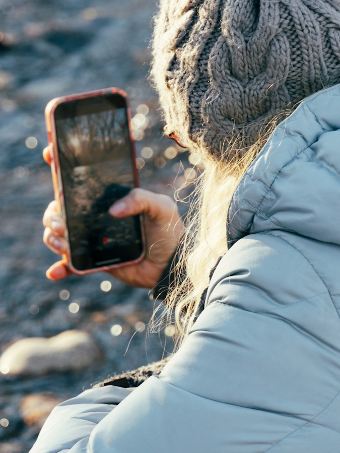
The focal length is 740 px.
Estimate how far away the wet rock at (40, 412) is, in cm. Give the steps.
Endpoints: (20, 401), (62, 401)
Physical size ≈ 17.8 cm
Size in pixels = 62 − 20 = 42 px
Depth = focal length × physical size / size in pixels = 740 × 17.8 / 42 = 313.6 cm
